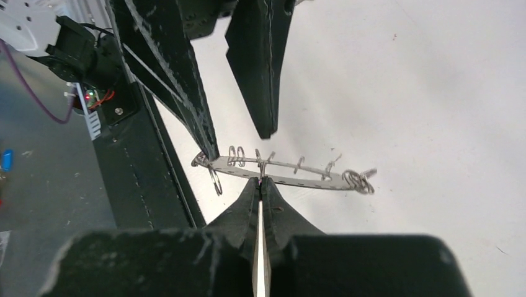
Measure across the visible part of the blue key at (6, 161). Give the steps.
Physical size ≈ 4.6 cm
Edge pixels: (6, 171), (8, 150)
Size in the image = √((8 − 6)² + (171 − 150)²) = 21 px
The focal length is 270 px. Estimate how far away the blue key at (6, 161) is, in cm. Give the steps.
Depth = focal length × physical size ÷ size in the image = 270 × 4.6 ÷ 21 = 59.1 cm
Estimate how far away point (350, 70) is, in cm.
42.6
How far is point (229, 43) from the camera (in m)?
0.17
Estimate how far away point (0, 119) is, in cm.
58.9
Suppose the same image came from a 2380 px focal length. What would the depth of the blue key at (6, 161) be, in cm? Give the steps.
Depth = focal length × physical size ÷ size in the image = 2380 × 4.6 ÷ 21 = 521.3 cm
